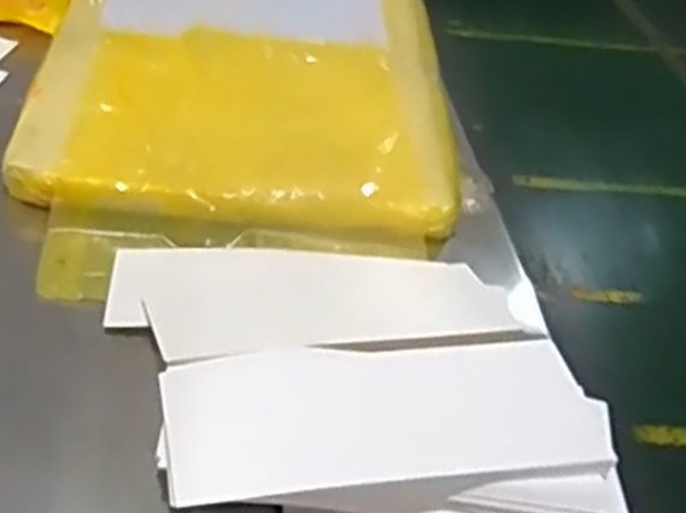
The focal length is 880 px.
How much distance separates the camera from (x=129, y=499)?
660mm

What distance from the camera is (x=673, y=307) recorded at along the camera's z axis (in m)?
1.065

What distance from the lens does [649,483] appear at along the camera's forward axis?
802mm

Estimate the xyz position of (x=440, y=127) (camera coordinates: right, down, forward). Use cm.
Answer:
(10.6, -14.7, 99.3)

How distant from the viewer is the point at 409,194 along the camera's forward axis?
2.919 ft

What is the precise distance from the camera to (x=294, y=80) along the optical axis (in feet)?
3.318

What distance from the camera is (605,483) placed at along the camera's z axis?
71.9 cm

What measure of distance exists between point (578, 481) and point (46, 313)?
1.494 ft

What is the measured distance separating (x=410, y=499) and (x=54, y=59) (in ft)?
2.113

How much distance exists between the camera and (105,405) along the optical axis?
71.0 cm

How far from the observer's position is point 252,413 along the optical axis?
2.192ft

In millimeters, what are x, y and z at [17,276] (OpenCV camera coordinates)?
(-305, 18, 806)

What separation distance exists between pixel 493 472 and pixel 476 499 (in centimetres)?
2.4

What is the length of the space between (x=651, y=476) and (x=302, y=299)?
328 millimetres

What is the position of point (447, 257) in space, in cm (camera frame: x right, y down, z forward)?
(10.3, -0.3, 91.9)

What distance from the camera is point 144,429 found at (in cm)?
69.7

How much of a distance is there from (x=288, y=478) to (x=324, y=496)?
3.2 centimetres
